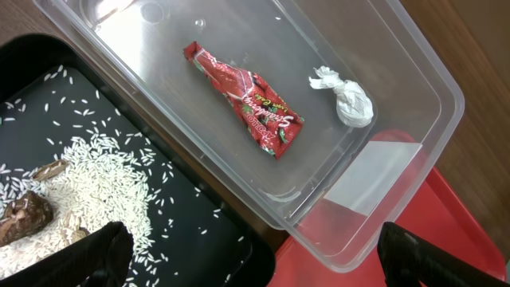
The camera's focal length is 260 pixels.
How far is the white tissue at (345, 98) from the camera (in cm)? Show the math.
True size ≈ 7.9 cm
Endpoints: (319, 68), (368, 124)
Size in the image = √((368 − 319)² + (124 − 68)²) = 74 px
Depth = focal length × true size ÷ size in the image = 260 × 7.9 ÷ 74 = 27.8 cm
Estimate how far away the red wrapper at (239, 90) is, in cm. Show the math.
True size ≈ 13.4 cm
Endpoints: (192, 43), (291, 142)
Size in the image = √((291 − 192)² + (142 − 43)²) = 140 px
Depth = focal length × true size ÷ size in the image = 260 × 13.4 ÷ 140 = 24.9 cm
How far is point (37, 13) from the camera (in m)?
0.22
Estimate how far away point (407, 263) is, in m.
0.08
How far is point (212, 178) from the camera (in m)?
0.25
